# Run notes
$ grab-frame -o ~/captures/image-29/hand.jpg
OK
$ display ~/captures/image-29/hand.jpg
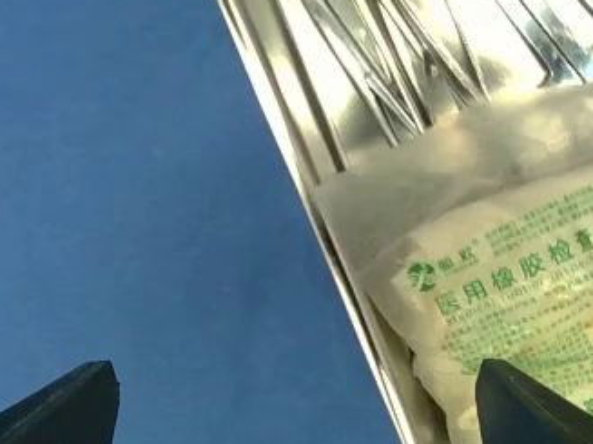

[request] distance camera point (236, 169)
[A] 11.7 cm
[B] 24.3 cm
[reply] B
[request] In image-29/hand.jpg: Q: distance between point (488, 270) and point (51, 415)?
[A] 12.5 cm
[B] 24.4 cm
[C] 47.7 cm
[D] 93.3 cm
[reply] A
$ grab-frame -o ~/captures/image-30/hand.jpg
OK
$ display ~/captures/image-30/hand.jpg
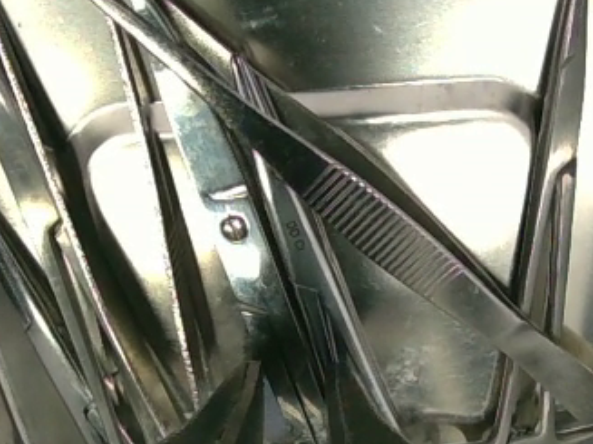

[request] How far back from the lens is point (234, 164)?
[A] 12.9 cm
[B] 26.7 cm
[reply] A
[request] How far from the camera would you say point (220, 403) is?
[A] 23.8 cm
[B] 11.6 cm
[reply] B
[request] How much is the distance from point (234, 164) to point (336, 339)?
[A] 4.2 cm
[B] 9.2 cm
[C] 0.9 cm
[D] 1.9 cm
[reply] A
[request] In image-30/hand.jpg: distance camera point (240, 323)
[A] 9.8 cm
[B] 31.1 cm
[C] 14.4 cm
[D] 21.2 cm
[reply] C
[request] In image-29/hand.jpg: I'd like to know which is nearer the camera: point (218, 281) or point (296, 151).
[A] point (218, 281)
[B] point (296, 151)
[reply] B
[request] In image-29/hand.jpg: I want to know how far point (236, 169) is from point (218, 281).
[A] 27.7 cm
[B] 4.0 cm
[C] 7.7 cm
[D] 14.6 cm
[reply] B
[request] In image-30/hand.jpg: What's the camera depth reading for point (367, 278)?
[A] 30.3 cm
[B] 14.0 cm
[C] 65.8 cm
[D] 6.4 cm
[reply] B
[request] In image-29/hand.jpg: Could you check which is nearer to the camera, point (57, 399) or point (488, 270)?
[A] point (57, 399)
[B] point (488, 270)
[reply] A
